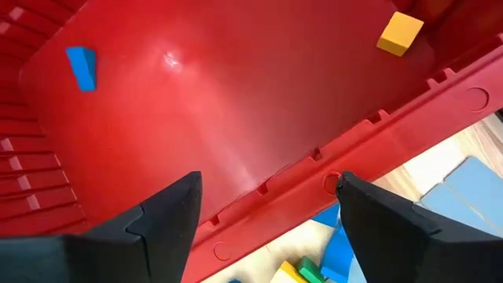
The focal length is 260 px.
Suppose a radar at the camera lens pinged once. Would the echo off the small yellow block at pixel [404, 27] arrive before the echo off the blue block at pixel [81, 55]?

yes

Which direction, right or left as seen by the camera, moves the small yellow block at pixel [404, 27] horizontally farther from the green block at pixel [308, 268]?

right

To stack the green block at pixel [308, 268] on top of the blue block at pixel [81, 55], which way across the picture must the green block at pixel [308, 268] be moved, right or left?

left

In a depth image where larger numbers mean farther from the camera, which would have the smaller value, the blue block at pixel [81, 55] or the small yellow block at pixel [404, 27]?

the small yellow block

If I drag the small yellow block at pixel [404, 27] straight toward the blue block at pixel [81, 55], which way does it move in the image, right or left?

left

